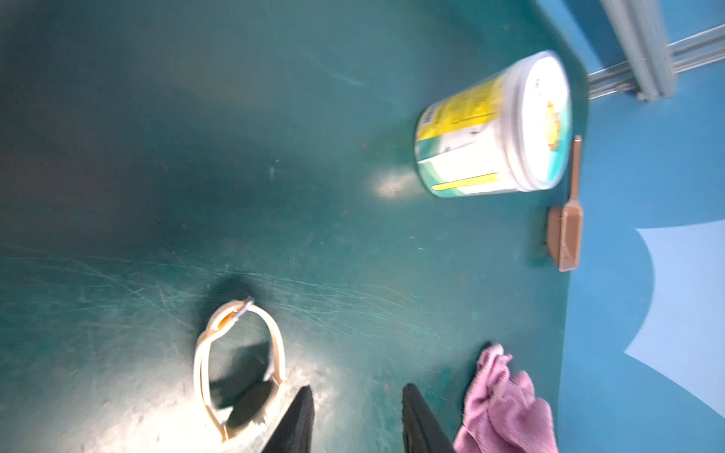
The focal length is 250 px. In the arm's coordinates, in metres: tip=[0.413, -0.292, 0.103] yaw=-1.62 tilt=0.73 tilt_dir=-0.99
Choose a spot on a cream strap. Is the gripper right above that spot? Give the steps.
Cream strap: at (230, 312)
Spot straight below the gripper: (278, 320)
Offset right in the image ~ -0.031 m
Offset up in the image ~ 0.015 m
Image right, in the arm's axes = (cos(yaw), sin(yaw)) = (cos(-1.62), sin(-1.62)) = (-0.049, -0.999)
Image up, in the arm's axes = (-sin(yaw), cos(yaw)) = (0.999, -0.049)
Move = offset right * image right + offset up * image up = -0.031 * (-0.049, -0.999) + 0.015 * (0.999, -0.049) = (0.017, 0.030) m
New position = tip + move = (0.413, -0.292) + (0.017, 0.030) = (0.430, -0.262) m
Length of the move = sqrt(0.017**2 + 0.030**2) = 0.034 m
Lined up (within 0.02 m)? 0.034 >= 0.02, so no
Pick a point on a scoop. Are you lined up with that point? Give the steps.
Scoop: at (565, 222)
Spot straight below the gripper: (278, 320)
Offset right in the image ~ 0.435 m
Offset up in the image ~ 0.065 m
Image right, in the arm's axes = (cos(yaw), sin(yaw)) = (cos(-1.62), sin(-1.62)) = (-0.049, -0.999)
Image up, in the arm's axes = (-sin(yaw), cos(yaw)) = (0.999, -0.049)
Move = offset right * image right + offset up * image up = 0.435 * (-0.049, -0.999) + 0.065 * (0.999, -0.049) = (0.044, -0.438) m
New position = tip + move = (0.413, -0.292) + (0.044, -0.438) = (0.457, -0.730) m
Length of the move = sqrt(0.044**2 + (-0.438)**2) = 0.440 m
Lined up (within 0.02 m)? 0.440 >= 0.02, so no
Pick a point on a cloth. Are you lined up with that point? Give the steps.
Cloth: at (507, 417)
Spot straight below the gripper: (278, 320)
Offset right in the image ~ 0.242 m
Offset up in the image ~ -0.141 m
Image right, in the arm's axes = (cos(yaw), sin(yaw)) = (cos(-1.62), sin(-1.62)) = (-0.049, -0.999)
Image up, in the arm's axes = (-sin(yaw), cos(yaw)) = (0.999, -0.049)
Move = offset right * image right + offset up * image up = 0.242 * (-0.049, -0.999) + (-0.141) * (0.999, -0.049) = (-0.153, -0.235) m
New position = tip + move = (0.413, -0.292) + (-0.153, -0.235) = (0.260, -0.527) m
Length of the move = sqrt((-0.153)**2 + (-0.235)**2) = 0.280 m
Lined up (within 0.02 m)? 0.280 >= 0.02, so no
